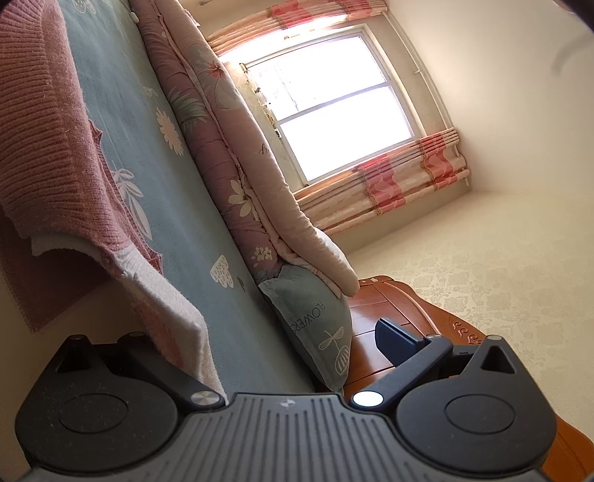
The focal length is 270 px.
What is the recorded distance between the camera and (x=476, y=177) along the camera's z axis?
228.9 centimetres

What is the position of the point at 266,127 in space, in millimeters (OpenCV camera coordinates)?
(-186, -1132, 2282)

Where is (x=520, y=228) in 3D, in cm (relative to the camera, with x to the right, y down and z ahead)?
(156.2, -17.6, 136.0)

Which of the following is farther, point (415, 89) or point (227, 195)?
point (415, 89)

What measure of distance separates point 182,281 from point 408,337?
34.3 cm

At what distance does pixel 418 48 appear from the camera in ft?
6.471

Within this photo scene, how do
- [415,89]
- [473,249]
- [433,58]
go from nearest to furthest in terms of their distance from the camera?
1. [473,249]
2. [433,58]
3. [415,89]

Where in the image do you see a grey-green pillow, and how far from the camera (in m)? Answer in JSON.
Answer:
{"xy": [315, 333], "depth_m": 0.762}

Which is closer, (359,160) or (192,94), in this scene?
(192,94)

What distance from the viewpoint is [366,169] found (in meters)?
2.267

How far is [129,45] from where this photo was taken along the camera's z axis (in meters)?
0.503

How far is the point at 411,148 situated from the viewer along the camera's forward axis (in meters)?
2.253

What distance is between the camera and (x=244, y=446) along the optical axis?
4.1 cm

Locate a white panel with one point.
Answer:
[166,307]

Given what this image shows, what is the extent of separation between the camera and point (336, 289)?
91.2cm

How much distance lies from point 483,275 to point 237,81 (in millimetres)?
2446

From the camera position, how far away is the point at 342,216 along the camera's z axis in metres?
2.379

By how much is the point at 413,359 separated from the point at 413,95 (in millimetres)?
2984

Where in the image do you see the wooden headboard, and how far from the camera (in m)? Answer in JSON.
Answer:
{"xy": [393, 307], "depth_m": 1.255}

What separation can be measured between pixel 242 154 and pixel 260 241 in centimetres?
27.6
